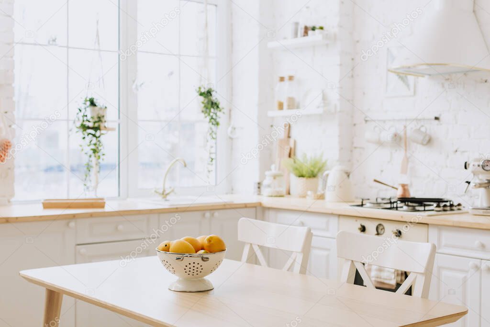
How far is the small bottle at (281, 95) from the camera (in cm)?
441.0
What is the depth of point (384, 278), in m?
3.148
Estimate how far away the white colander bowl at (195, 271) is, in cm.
188.6
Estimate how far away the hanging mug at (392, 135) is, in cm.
387.7
